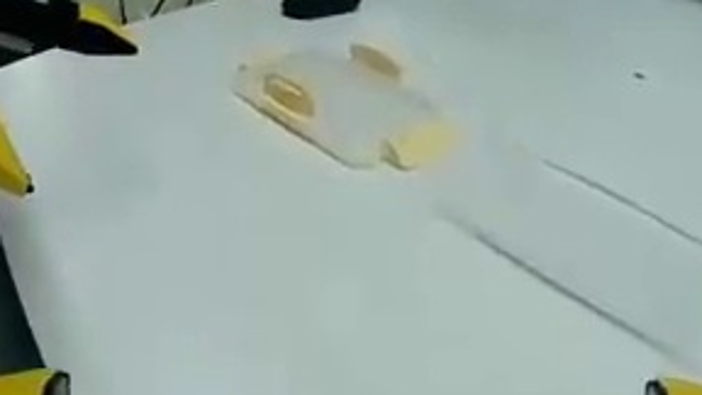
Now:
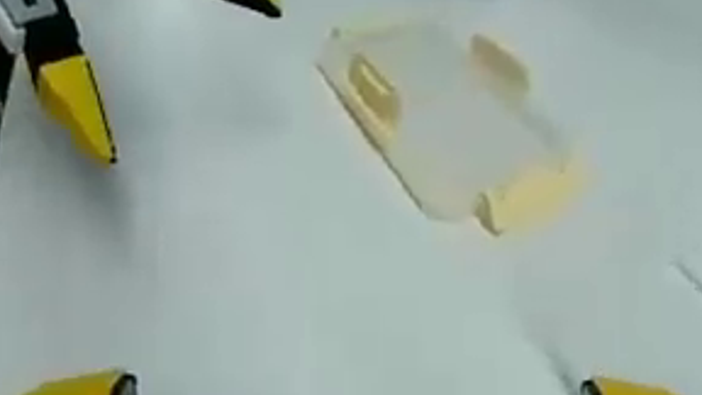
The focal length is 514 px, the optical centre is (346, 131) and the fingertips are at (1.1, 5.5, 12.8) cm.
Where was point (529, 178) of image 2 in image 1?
[420, 129]
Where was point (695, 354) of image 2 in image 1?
[588, 221]
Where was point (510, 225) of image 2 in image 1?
[416, 162]
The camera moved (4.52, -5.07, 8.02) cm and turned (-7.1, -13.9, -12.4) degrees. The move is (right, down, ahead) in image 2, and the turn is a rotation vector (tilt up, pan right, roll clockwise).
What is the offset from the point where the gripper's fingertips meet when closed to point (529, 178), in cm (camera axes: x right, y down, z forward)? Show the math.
Same point in image 1: (420, 129)
Lens distortion: small
Without the rotation = (420, 129) rotated by (7.1, 13.9, 12.4) degrees = (560, 94)
Shift in y = 94 − 178 = -84 px
Pixels from centre = 94 − 131 = -37 px
Depth = (focal length × move down − pixels from centre × move ahead) ÷ shift = (514 × (-5.07) − (-37) × 8.02) ÷ (-84) = (-2605.98 − (-296.74)) ÷ (-84) = -2309.24 ÷ (-84) = 27.5 cm
Right of the camera ≈ 10.2 cm
Down from the camera ≈ 2.7 cm
Offset = (right, down, depth) − fingertips = (10.2, 2.7, 27.5) − (1.1, 5.5, 12.8) = (9.1, -2.8, 14.7) cm
Is that point where the fingertips would close? no
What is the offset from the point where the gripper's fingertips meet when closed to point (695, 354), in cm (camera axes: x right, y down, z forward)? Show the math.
Same point in image 1: (588, 221)
Lens distortion: too large to triangulate
Estimated depth ≈ 19.1 cm
Right of the camera ≈ 17.1 cm
Down from the camera ≈ 10.9 cm
Offset = (right, down, depth) − fingertips = (17.1, 10.9, 19.1) − (1.1, 5.5, 12.8) = (16.0, 5.4, 6.3) cm
Is that point where the fingertips would close? no
